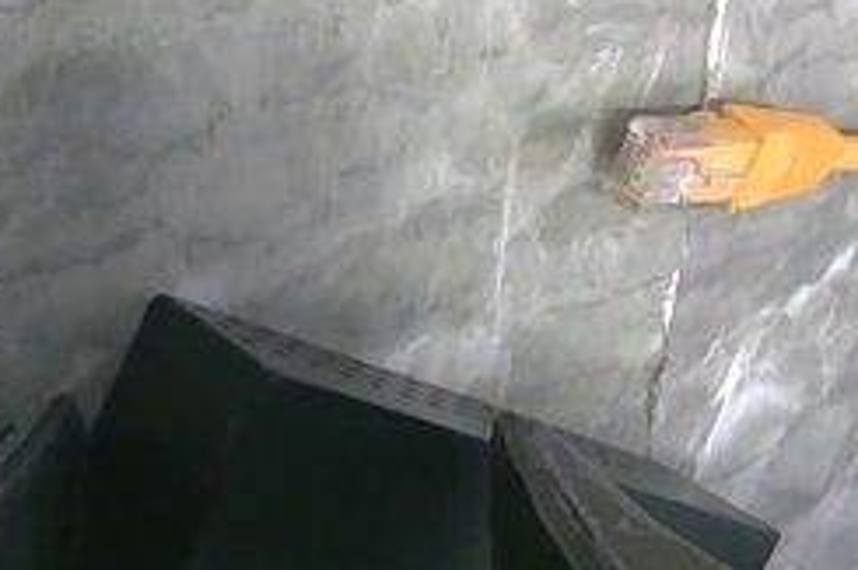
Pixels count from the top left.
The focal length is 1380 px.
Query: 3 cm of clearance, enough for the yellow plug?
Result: Yes.
